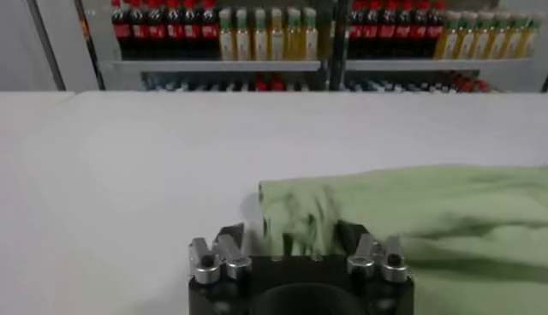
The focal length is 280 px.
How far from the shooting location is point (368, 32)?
121.1 cm

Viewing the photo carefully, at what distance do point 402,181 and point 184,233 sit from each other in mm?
238

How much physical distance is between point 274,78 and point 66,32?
1370 mm

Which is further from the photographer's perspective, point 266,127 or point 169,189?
point 266,127

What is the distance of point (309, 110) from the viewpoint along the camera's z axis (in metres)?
0.494

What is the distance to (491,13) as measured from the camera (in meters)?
1.225

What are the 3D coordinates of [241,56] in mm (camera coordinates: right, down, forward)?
(-149, -443, 1220)

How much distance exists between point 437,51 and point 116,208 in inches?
57.05

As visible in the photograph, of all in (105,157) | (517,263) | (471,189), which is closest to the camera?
(517,263)

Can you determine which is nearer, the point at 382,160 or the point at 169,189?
the point at 169,189

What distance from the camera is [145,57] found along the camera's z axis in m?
1.197

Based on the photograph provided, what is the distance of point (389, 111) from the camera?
496 millimetres

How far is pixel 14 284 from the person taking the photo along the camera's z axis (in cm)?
21.2

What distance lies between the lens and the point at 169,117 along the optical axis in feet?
1.524

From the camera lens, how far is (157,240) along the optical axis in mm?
248

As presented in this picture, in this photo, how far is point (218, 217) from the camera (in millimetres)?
273

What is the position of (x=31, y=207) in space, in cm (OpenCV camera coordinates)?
(-24.8, 4.9, 28.2)

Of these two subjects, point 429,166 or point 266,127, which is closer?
point 429,166

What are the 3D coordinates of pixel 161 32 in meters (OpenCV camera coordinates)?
(-0.473, -0.526, 1.158)

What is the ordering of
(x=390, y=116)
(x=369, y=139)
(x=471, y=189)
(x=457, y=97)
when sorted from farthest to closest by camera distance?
(x=457, y=97), (x=390, y=116), (x=369, y=139), (x=471, y=189)

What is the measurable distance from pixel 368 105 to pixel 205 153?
1.031ft

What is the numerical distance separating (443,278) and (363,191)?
0.106 metres

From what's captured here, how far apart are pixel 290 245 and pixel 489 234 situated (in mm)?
182
